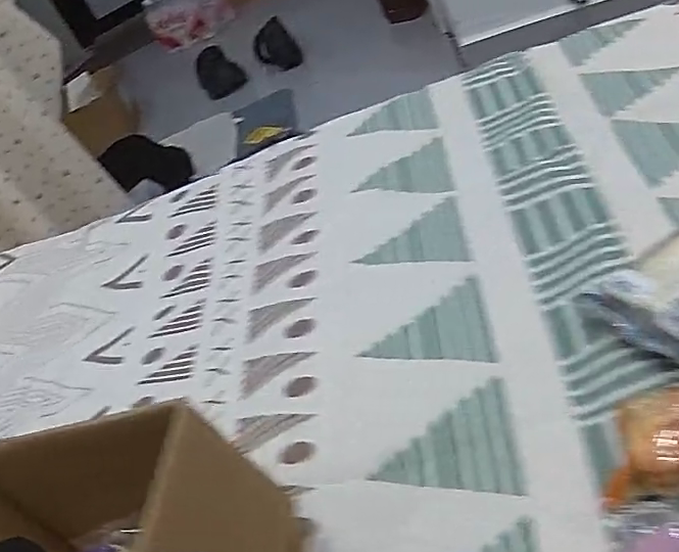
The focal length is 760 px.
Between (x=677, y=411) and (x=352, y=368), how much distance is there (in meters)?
0.184

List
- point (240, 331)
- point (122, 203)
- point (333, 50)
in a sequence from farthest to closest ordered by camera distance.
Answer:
point (333, 50) > point (122, 203) > point (240, 331)

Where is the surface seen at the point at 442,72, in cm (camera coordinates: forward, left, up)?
(163.5, -22.4, 45.3)

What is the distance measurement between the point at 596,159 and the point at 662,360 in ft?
0.550

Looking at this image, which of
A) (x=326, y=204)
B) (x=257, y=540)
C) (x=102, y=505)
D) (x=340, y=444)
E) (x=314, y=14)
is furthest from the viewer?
(x=314, y=14)

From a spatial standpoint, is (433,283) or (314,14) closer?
(433,283)

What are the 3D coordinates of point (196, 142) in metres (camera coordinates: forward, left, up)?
(1.903, 0.360, 0.344)

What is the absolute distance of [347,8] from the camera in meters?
2.151

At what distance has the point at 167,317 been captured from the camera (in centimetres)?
54.5

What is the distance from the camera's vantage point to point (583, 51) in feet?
1.809

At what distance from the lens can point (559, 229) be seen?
0.423 m

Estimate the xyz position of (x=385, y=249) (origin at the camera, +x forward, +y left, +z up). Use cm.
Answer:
(47.8, -2.9, 1.7)

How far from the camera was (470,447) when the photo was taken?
0.337 m

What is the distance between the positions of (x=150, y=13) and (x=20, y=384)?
218.1cm

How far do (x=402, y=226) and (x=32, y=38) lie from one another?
72.3 centimetres

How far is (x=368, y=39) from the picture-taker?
6.328 ft

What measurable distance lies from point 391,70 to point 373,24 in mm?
317

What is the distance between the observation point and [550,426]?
1.072ft

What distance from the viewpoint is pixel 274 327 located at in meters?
0.463

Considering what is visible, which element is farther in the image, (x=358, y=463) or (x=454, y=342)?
(x=454, y=342)

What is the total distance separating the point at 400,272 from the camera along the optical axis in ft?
1.493

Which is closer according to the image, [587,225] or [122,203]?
[587,225]

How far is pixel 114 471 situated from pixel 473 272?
224 millimetres
